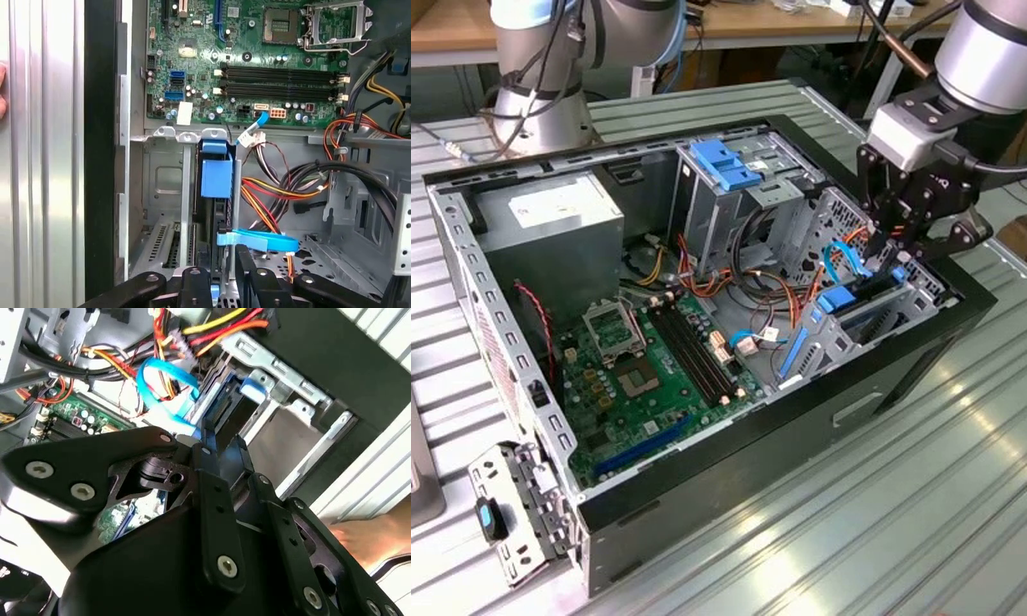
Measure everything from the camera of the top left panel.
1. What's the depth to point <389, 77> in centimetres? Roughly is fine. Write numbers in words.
thirty-two centimetres
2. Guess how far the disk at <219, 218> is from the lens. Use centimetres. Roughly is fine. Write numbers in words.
eighteen centimetres
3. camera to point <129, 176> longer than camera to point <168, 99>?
no
